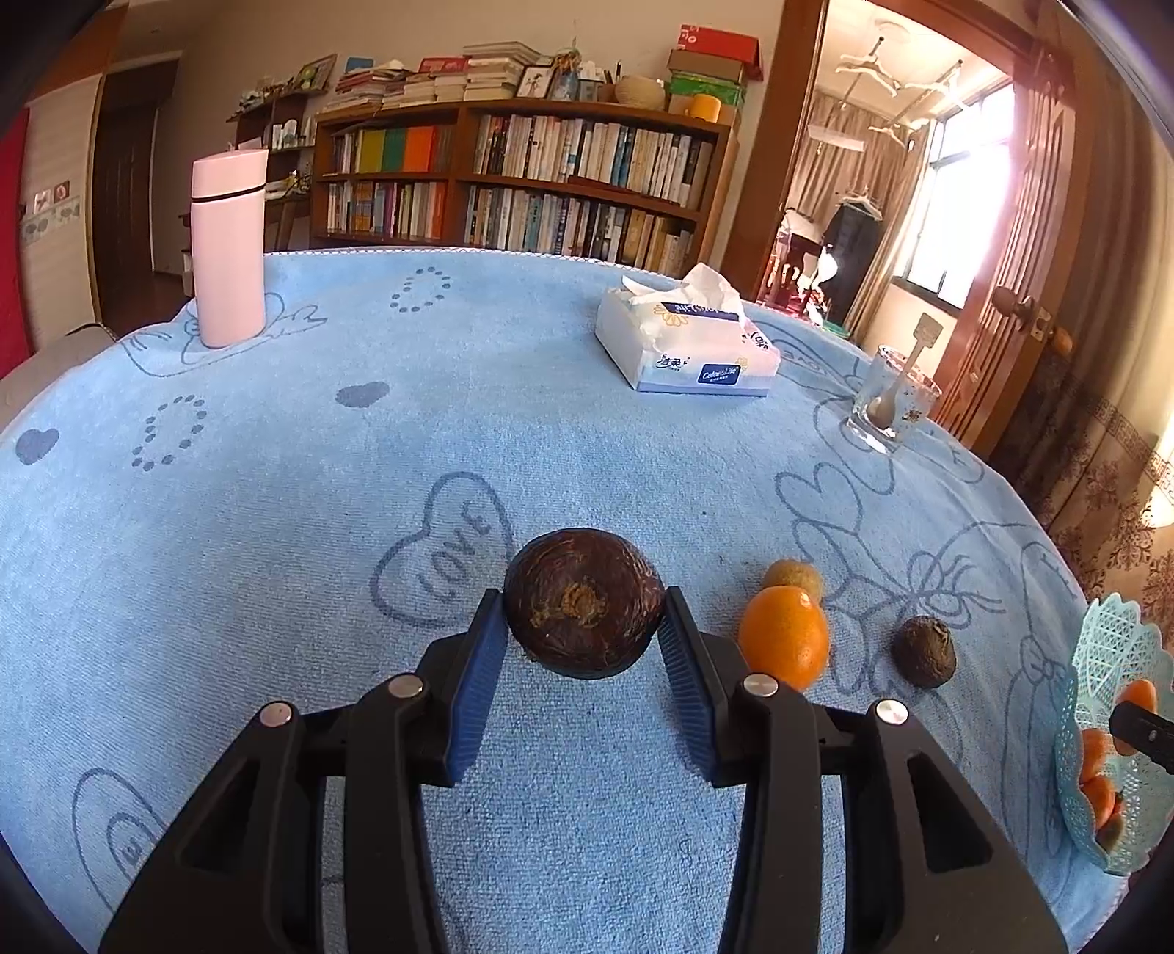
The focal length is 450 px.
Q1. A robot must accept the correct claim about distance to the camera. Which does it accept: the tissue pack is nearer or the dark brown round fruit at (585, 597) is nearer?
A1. The dark brown round fruit is nearer

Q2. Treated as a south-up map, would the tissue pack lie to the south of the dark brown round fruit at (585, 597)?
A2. Yes

